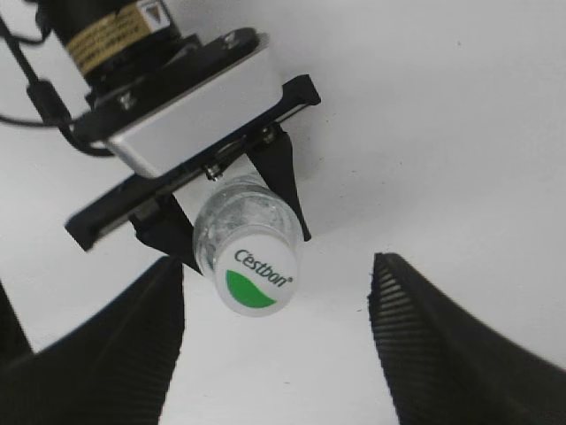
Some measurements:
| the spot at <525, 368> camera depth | 6.9 cm. |
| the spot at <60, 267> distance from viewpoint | 32.1 cm. |
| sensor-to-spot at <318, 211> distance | 33.4 cm. |
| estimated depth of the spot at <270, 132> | 24.5 cm. |
